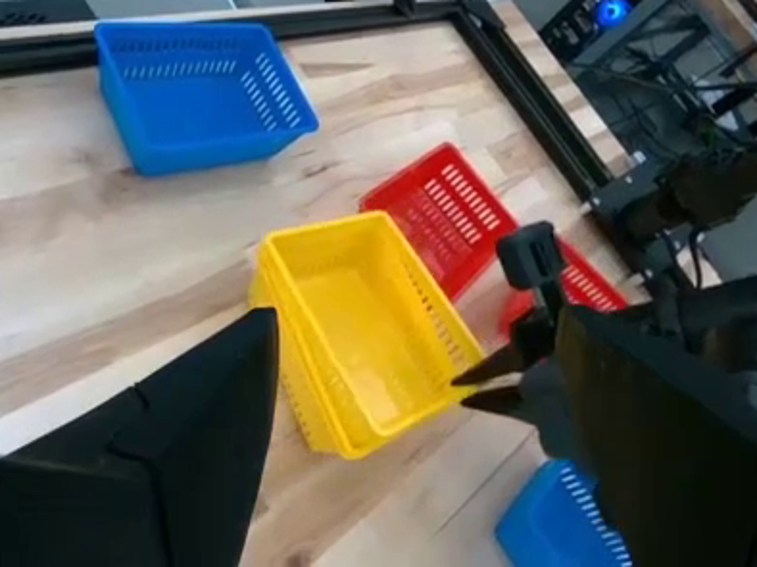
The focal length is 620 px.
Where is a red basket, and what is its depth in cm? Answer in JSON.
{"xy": [442, 204], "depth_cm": 59.5}
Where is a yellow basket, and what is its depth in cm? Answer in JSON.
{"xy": [379, 345], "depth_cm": 50.1}
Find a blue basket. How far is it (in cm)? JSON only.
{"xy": [208, 104], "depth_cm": 54.1}
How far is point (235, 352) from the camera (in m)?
0.086
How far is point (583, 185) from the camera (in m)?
0.800
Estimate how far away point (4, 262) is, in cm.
39.0
